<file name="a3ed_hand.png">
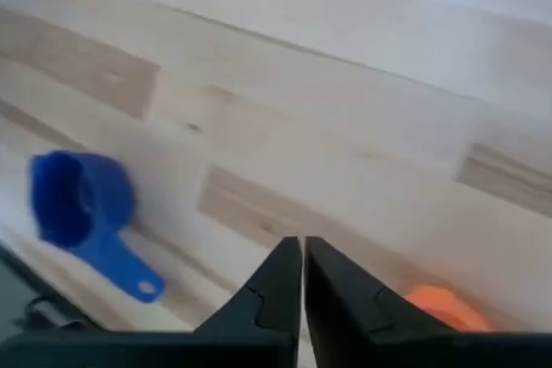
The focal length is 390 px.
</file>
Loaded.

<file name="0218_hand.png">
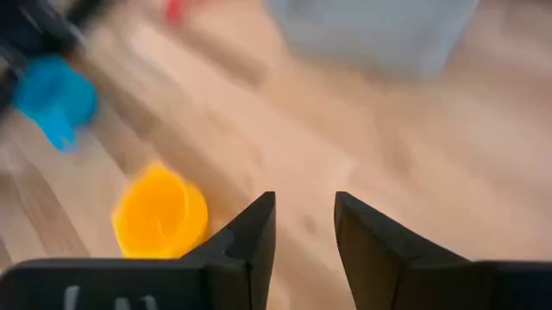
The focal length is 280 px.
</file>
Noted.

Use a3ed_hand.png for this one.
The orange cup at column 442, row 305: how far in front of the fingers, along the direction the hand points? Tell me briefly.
Approx. 2.6in.
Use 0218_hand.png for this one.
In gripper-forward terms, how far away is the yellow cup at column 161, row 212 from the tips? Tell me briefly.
About 5.5in, forward only.
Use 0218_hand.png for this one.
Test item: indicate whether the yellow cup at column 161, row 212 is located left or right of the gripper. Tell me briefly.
Should be left.
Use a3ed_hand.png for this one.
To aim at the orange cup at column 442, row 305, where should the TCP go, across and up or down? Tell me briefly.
Approximately 3.1in to the right and 2.7in down.
